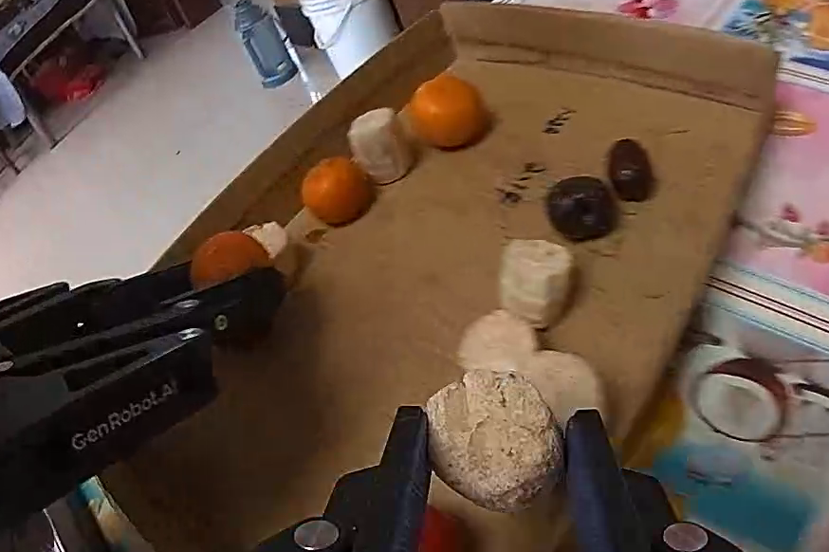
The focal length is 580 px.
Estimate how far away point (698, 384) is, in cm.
18.1
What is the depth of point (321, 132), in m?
0.289
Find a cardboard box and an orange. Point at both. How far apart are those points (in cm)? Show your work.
Cardboard box: at (371, 322), depth: about 22.6 cm
Orange: at (445, 112), depth: about 26.6 cm
Offset in the image plane: about 9.8 cm
Depth offset = 26.6 - 22.6 = 4.0 cm
Straight-line distance = sqrt(offset in the image plane^2 + depth offset^2) = sqrt(9.8^2 + 4.0^2) = 10.6 cm
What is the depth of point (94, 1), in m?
2.610
